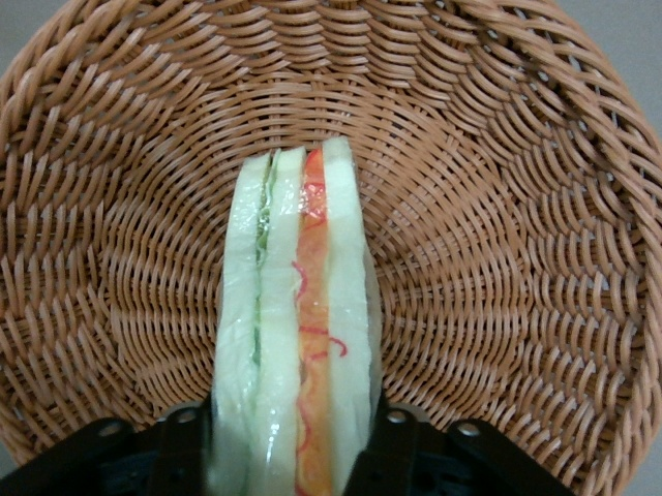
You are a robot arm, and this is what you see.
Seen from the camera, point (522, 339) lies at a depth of 7.7 inches.
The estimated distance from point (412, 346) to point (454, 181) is 3.3 inches.
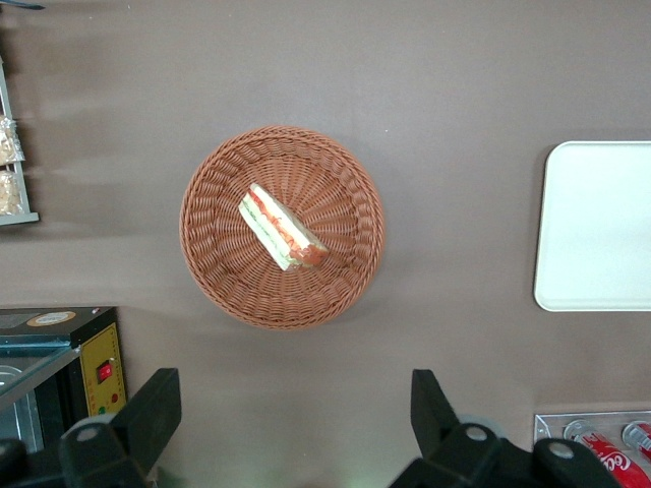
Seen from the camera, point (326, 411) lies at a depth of 26.4 inches.
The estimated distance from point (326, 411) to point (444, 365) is 8.4 inches.
